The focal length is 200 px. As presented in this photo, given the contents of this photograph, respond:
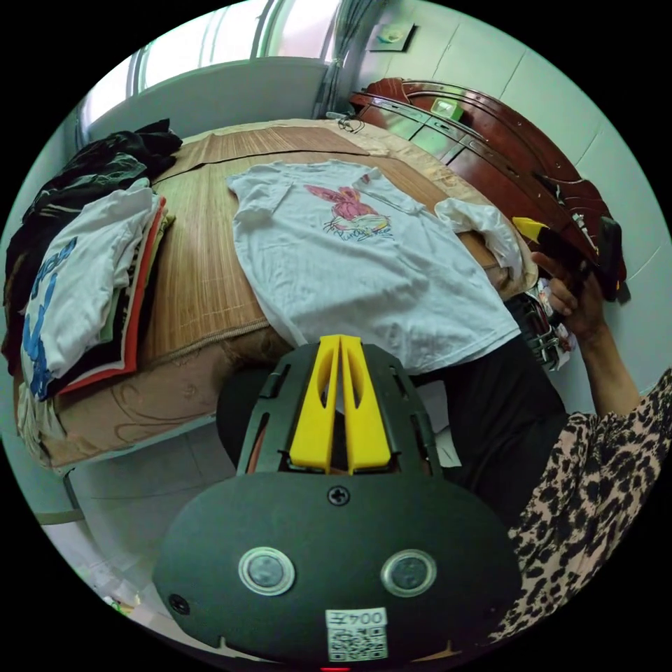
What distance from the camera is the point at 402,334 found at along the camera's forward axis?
0.383 m

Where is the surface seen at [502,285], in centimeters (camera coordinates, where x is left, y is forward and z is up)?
(-71.1, 66.1, 24.5)

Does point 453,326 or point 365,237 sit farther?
point 365,237

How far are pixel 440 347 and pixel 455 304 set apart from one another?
0.384 feet

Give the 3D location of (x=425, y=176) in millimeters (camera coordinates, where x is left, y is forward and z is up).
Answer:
(-478, 796, 913)

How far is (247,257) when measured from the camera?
14.11 inches

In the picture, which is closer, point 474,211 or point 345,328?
point 345,328

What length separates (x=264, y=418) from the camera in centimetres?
7.4

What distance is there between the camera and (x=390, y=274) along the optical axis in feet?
1.369

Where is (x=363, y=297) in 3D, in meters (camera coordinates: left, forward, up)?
(-0.049, 0.381, 0.088)

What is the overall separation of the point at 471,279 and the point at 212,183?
0.872 metres

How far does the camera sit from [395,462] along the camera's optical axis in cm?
6.2

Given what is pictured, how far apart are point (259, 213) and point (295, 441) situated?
0.526m

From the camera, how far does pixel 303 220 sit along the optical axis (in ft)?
1.446

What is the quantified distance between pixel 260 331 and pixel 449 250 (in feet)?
1.839

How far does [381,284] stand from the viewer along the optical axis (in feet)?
1.311

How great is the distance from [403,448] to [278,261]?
396 millimetres

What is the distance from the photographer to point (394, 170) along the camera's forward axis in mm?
737

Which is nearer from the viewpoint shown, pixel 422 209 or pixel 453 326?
pixel 453 326

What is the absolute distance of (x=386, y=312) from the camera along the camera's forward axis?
392 mm

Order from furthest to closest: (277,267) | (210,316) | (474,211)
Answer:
(474,211), (277,267), (210,316)

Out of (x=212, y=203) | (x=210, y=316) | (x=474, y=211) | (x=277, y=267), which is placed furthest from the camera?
(x=474, y=211)

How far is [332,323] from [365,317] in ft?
0.227
